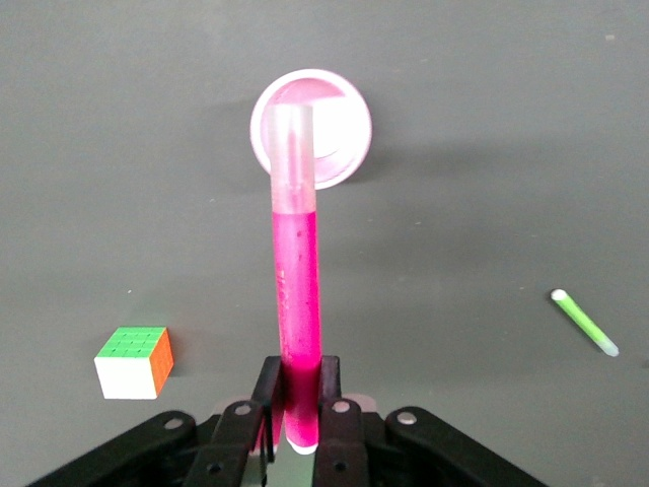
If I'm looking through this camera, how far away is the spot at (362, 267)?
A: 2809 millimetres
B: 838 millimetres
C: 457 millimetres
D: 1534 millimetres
C
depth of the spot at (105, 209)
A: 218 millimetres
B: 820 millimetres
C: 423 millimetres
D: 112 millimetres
C
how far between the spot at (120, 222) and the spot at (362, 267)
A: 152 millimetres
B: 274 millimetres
B
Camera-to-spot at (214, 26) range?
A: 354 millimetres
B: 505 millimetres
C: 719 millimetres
A
